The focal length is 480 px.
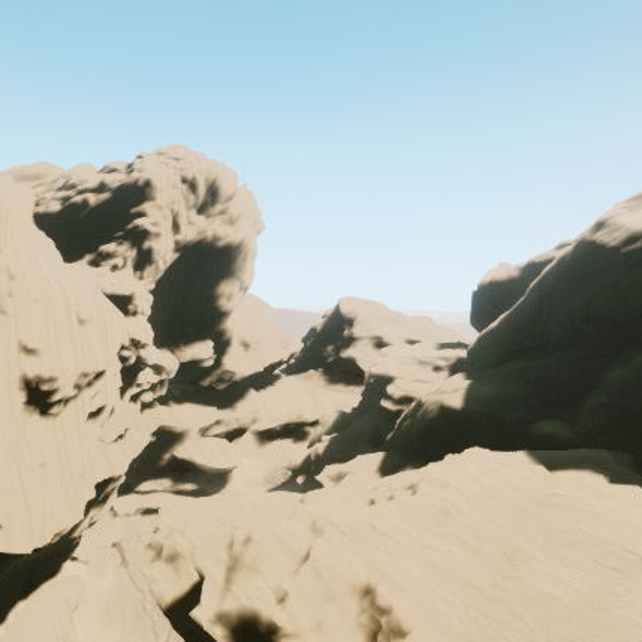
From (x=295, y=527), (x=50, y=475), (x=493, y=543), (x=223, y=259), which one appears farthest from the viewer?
(x=223, y=259)

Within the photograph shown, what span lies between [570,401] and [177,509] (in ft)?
113

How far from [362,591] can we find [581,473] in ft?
57.8

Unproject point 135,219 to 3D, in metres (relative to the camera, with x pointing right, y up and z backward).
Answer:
(-23.21, 12.71, -56.55)

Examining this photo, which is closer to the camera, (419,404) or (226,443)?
(419,404)

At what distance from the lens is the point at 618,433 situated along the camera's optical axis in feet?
129

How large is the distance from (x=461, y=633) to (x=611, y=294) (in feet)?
106

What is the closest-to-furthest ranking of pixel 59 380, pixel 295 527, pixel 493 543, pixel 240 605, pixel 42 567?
pixel 240 605 → pixel 493 543 → pixel 295 527 → pixel 59 380 → pixel 42 567

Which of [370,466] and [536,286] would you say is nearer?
[370,466]

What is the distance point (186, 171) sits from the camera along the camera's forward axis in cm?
6253

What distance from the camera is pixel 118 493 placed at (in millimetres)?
62846

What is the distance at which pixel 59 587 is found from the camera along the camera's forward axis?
46016 mm

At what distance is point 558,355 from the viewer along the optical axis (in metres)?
48.0

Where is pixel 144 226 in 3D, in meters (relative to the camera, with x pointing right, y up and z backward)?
(-21.91, 11.68, -56.22)

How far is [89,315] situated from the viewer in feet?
141

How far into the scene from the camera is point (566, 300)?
47.9 metres

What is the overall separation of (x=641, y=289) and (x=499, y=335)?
1517 centimetres

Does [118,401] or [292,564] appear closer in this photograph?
[292,564]

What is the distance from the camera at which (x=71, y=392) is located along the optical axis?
40111 mm

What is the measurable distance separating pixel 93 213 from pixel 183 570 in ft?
139

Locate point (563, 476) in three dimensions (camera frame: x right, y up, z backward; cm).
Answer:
(1548, -1007, -3403)

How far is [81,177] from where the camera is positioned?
58.1 m

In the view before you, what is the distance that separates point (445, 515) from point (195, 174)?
5224 centimetres
